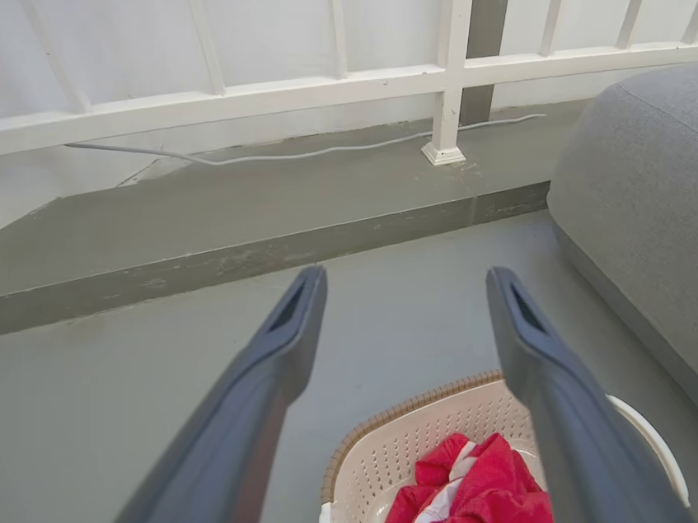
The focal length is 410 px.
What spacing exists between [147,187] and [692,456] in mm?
952

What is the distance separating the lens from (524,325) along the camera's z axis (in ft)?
0.257

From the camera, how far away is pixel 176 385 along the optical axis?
1.873 ft

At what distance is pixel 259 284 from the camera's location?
689 millimetres

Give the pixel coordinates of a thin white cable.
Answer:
(279, 157)

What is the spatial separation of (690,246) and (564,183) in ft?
0.674

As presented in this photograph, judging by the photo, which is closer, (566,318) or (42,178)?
(566,318)

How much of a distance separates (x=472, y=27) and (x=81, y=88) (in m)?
0.724

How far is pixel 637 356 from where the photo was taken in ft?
1.764

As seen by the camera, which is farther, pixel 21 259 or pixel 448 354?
pixel 21 259

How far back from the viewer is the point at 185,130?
0.868m

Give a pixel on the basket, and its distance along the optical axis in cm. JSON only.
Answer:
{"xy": [378, 460], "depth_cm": 39.7}

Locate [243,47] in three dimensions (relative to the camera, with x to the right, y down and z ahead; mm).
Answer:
(-208, -425, 807)

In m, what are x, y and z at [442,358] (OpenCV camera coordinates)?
(0.133, 0.140, 0.565)

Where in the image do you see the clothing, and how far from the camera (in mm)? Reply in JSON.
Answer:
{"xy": [475, 508], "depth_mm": 331}

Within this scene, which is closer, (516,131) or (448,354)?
(448,354)

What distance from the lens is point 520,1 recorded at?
840 mm

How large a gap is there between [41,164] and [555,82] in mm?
1114

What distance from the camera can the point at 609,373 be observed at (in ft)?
1.721

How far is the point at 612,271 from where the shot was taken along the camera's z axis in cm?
49.6
